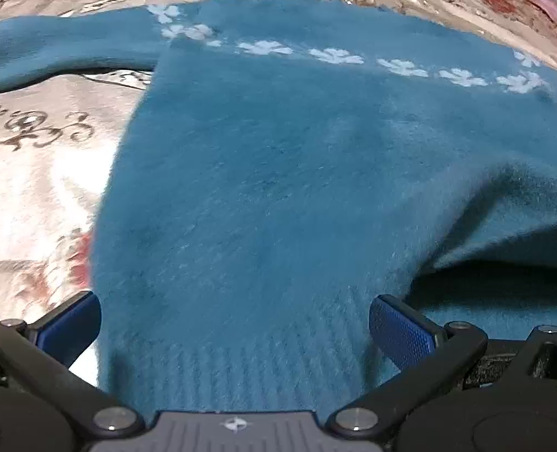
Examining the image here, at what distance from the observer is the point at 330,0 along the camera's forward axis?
1.629ft

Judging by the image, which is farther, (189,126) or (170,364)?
(189,126)

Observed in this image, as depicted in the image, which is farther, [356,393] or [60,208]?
[60,208]

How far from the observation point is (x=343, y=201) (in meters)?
0.253

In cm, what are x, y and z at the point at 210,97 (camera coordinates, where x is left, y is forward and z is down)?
(5.1, 29.8, -9.7)

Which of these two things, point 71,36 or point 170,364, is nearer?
point 170,364

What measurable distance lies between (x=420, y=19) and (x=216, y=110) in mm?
375

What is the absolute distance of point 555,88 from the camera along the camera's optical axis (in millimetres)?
390

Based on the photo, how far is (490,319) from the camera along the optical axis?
218 millimetres

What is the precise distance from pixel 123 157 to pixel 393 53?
323 millimetres

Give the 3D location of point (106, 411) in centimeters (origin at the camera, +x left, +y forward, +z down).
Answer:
(2.8, 6.0, 3.2)

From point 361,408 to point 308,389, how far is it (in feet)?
0.367

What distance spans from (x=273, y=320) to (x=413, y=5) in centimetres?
59.7

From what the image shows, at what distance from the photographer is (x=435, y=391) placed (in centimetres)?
7.2

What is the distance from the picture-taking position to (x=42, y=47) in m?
0.336

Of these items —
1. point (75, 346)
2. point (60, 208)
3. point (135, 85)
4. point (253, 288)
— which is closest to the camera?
point (75, 346)

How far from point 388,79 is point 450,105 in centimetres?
6.2

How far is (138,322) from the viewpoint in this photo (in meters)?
0.181

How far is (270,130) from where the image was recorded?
0.284 m

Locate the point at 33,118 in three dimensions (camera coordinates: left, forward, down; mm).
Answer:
(196, 281, -86)

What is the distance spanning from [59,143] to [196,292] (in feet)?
0.527

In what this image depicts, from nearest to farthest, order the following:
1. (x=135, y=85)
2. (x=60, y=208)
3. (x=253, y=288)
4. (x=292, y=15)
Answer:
1. (x=253, y=288)
2. (x=60, y=208)
3. (x=135, y=85)
4. (x=292, y=15)

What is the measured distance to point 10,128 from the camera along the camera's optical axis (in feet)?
0.892
